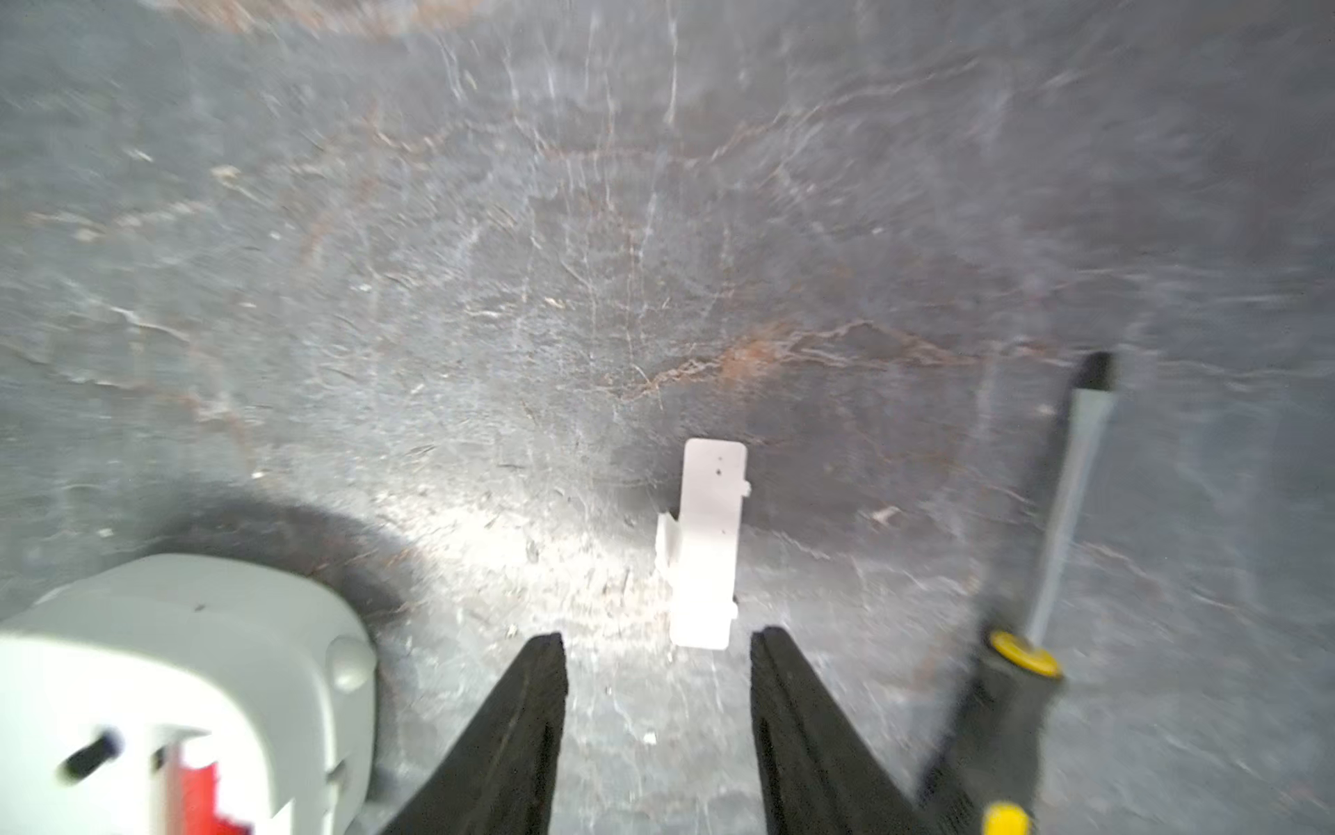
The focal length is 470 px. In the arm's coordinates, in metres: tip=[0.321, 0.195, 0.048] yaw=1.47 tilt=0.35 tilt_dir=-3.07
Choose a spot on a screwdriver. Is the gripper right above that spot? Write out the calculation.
Screwdriver: pixel (980, 787)
Where the gripper would land: (669, 569)
Offset right in the picture ≈ 0.084 m
Offset up in the picture ≈ -0.047 m
Picture right, in the arm's axes = (cos(yaw), sin(yaw)) = (cos(1.47), sin(1.47)) = (0.101, 0.995)
Picture up, in the arm's axes = (-sin(yaw), cos(yaw)) = (-0.995, 0.101)
Move = offset right × picture right + offset up × picture up = 0.084 × (0.101, 0.995) + (-0.047) × (-0.995, 0.101) = (0.055, 0.079) m
New position = tip + move = (0.321, 0.195) + (0.055, 0.079) = (0.376, 0.274) m
Distance to move = √(0.055² + 0.079²) = 0.096 m
Lined up (within 0.02 m)? 0.096 ≥ 0.02, so no
